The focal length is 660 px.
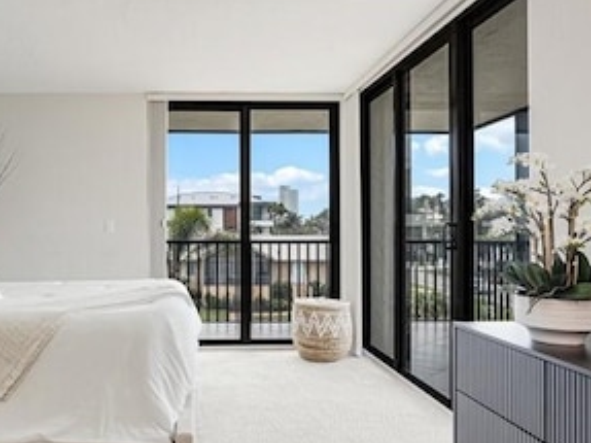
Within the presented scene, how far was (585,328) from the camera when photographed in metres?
2.02

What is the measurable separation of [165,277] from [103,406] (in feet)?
12.1

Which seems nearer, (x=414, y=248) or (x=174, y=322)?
(x=174, y=322)

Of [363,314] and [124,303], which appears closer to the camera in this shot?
[124,303]

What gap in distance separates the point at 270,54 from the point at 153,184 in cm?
181

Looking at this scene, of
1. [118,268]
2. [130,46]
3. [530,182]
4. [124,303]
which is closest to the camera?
[530,182]

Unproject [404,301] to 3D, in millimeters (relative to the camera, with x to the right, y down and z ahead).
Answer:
(764, 589, 4934)

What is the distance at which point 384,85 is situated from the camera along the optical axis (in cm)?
529

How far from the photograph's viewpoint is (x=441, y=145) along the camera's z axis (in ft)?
13.9

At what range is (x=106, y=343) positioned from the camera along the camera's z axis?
226 cm

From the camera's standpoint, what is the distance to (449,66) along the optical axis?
13.1 ft

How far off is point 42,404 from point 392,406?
2448 millimetres

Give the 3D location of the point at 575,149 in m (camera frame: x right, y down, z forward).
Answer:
(1.01, -0.26, 2.65)

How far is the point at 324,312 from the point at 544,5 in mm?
3155

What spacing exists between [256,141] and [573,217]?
4.31m

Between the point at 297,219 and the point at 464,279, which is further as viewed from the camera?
the point at 297,219

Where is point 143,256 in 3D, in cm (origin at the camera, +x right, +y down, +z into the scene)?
(-135, 31, 572)

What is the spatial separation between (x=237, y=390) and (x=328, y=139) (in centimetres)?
274

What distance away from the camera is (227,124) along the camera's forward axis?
242 inches

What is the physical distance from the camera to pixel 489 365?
7.27ft

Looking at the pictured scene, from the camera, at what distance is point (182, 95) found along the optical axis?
5862 millimetres

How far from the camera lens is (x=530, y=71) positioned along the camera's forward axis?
116 inches

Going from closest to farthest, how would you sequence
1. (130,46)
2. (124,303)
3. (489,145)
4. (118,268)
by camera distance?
(124,303) < (489,145) < (130,46) < (118,268)
